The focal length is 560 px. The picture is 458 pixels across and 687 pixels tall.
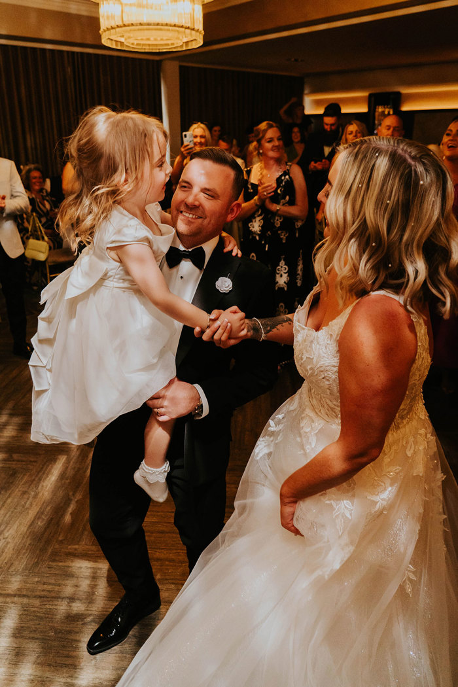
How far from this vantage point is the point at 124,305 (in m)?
1.59

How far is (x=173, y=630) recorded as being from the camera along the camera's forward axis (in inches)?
53.4

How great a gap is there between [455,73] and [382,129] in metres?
7.54

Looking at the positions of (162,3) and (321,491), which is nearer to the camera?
(321,491)

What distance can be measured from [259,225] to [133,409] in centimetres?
287

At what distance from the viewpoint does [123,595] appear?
2162 mm

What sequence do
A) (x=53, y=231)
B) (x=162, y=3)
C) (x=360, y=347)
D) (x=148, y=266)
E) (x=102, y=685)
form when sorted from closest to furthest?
(x=360, y=347) < (x=148, y=266) < (x=102, y=685) < (x=162, y=3) < (x=53, y=231)

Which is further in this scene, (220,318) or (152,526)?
(152,526)

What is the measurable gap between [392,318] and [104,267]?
0.84 metres

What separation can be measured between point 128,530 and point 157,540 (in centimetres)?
68

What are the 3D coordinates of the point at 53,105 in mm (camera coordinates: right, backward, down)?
(-2816, -8984, -3823)

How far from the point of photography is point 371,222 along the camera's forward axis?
3.55 ft

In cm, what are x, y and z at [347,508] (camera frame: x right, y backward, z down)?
(27, -126, 37)

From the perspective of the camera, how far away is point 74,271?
1627 mm

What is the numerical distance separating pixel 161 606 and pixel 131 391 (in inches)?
39.4

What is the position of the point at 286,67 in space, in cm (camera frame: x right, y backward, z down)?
(112, -1099, -542)

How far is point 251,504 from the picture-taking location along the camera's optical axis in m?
1.47

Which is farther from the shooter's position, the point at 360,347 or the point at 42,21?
the point at 42,21

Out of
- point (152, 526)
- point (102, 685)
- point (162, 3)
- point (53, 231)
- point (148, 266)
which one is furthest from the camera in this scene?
point (53, 231)

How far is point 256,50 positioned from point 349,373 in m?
8.83

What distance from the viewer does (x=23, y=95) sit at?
8648 mm

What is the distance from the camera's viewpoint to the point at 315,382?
1306 mm

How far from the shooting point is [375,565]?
1231mm
